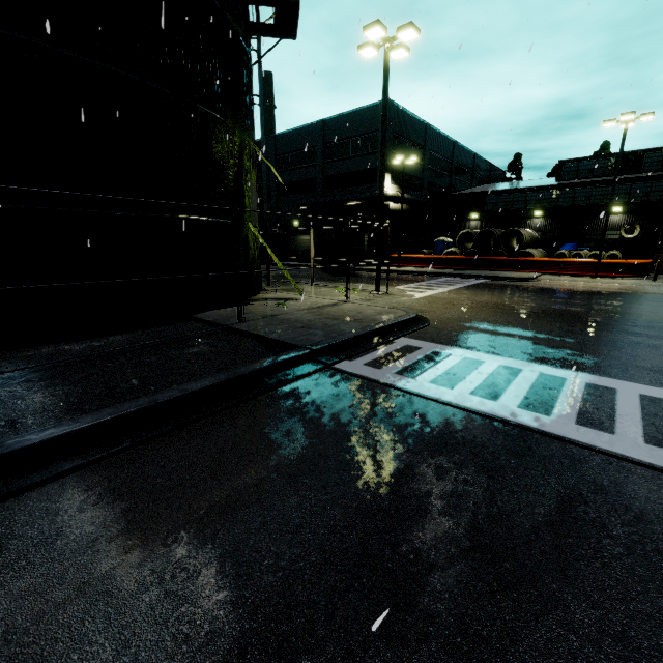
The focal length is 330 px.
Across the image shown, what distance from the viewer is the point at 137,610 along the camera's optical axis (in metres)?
2.18

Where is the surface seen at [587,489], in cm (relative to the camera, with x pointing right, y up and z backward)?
(254, -157, -329)

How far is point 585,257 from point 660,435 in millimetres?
28444

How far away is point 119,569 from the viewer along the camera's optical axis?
2457 millimetres

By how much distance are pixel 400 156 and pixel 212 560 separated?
108ft

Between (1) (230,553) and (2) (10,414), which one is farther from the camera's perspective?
(2) (10,414)

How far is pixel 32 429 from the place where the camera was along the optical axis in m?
4.45

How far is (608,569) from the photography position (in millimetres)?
2475

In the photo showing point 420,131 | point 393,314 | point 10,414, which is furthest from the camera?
point 420,131

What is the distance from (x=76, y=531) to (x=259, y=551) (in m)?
1.58

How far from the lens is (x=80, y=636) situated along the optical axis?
6.67 feet

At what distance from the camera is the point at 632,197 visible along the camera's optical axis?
28094 mm

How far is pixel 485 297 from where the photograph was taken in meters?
15.3

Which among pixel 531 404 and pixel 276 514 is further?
pixel 531 404

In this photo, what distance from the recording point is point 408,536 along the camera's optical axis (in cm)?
275

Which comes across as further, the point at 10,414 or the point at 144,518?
the point at 10,414

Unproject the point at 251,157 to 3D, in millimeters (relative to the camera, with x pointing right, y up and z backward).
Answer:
(-3103, 6707, -12812)

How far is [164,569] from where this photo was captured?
246cm

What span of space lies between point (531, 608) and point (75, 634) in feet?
9.57

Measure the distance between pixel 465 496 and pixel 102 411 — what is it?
4.32 m

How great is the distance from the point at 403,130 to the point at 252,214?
2718 centimetres

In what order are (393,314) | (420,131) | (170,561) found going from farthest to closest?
1. (420,131)
2. (393,314)
3. (170,561)

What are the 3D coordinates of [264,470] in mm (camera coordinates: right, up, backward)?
(-712, -1485, -3533)
